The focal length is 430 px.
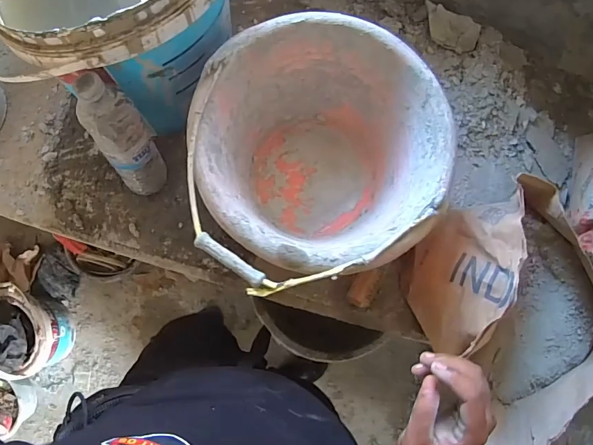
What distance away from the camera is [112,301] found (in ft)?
4.703

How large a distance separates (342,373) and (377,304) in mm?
997

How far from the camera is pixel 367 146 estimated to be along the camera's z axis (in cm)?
61.8

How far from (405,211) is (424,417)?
0.223 meters

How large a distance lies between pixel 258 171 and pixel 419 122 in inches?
9.70

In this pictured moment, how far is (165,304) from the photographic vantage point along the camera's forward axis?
146.7 cm

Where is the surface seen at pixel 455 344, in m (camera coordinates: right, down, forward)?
(0.209, 0.146, 0.501)

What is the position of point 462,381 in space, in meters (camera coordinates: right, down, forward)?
(0.136, 0.116, 0.299)

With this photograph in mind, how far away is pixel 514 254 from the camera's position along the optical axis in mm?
444

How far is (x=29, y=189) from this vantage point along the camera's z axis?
595 millimetres

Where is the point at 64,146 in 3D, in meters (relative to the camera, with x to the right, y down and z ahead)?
(-0.367, -0.127, 0.610)

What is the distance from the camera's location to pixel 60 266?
1.353 meters

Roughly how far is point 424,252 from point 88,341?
128.4cm

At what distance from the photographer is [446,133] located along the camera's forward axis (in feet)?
1.469

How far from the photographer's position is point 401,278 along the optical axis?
608 millimetres

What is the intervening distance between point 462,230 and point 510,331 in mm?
175

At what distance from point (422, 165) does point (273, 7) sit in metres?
0.402

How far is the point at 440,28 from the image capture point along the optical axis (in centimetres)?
64.1
